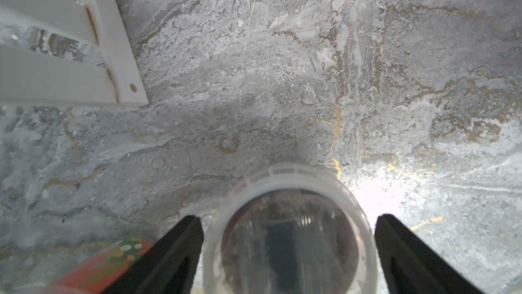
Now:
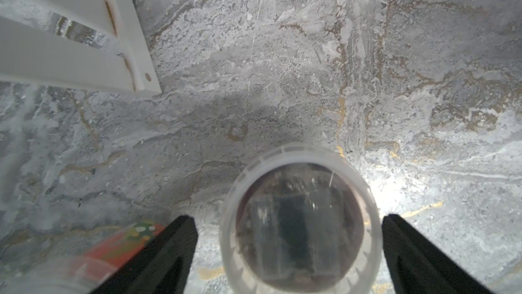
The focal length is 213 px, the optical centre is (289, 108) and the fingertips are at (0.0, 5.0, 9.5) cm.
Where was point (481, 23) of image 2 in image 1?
[484, 29]
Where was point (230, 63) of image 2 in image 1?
[221, 72]
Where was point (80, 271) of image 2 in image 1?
out of view
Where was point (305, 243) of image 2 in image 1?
[294, 273]
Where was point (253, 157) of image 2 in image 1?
[243, 173]
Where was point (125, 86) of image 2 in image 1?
[108, 99]
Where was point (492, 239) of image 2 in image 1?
[495, 256]
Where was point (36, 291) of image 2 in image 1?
out of view
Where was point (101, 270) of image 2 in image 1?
out of view
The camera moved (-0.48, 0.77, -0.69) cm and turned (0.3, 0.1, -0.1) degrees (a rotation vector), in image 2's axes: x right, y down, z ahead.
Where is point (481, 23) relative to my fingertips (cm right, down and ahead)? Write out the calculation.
In image 1: (484, 29)
Lens distortion: small
Corrected for the turn = (484, 29) rotated by (-0.3, -0.1, 0.1) degrees = (483, 31)
Shift in y = 31 - 23 = 8 px, too small to triangulate
Depth: about 15.4 cm
Right of the camera: about 14.0 cm
Down from the camera: about -5.7 cm
From the fingertips = (right, down, depth) - fingertips = (14.0, -5.7, 15.4) - (0.0, 5.0, 9.5) = (14.0, -10.7, 5.9) cm
Would the fingertips close on that exact spot? no
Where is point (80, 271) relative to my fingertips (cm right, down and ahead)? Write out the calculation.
In image 1: out of view, so can't triangulate
Depth: about 9.2 cm
Right of the camera: about -9.0 cm
Down from the camera: about 6.6 cm
From the fingertips = (right, down, depth) - fingertips = (-9.0, 6.6, 9.2) - (0.0, 5.0, 9.5) = (-9.0, 1.6, -0.3) cm
Would the fingertips close on that exact spot? no
